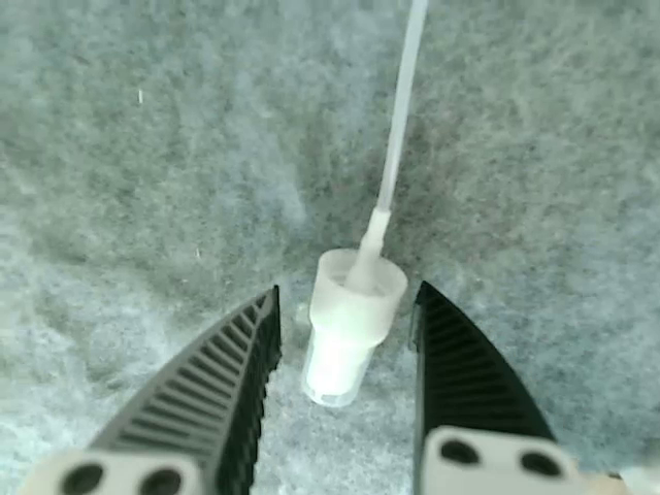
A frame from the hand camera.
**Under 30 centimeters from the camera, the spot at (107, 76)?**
Yes.

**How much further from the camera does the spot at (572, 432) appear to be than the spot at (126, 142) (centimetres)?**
2.6

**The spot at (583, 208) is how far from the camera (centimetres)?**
12.3

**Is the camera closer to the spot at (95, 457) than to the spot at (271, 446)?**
Yes.

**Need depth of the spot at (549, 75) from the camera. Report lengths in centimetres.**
11.0

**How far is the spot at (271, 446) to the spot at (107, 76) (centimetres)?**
12.4

